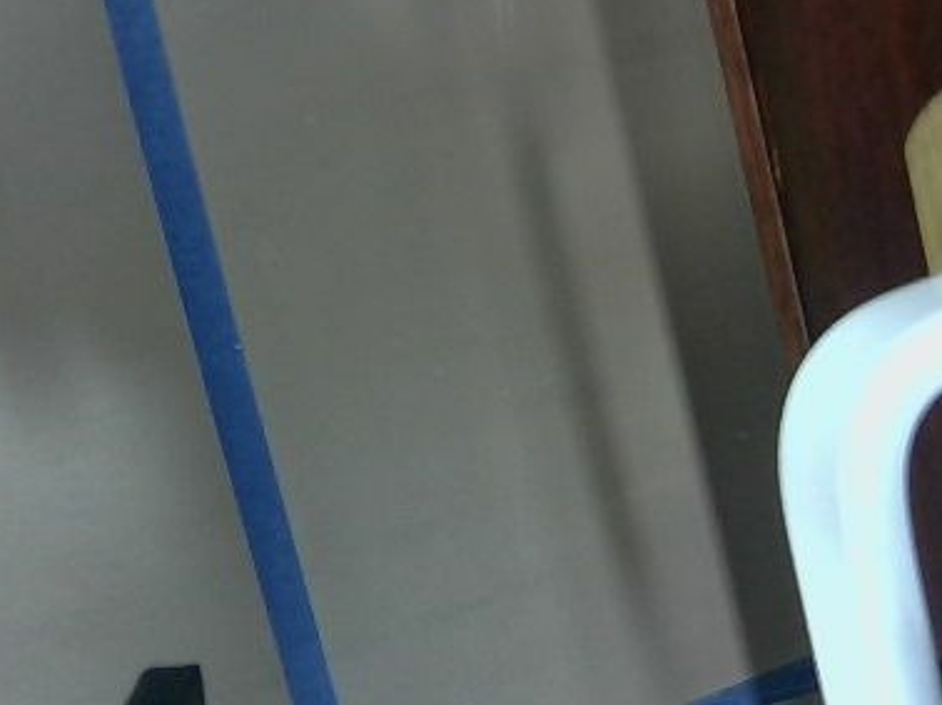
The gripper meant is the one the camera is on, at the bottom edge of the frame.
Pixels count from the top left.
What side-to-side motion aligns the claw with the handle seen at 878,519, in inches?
1.4 in to the right
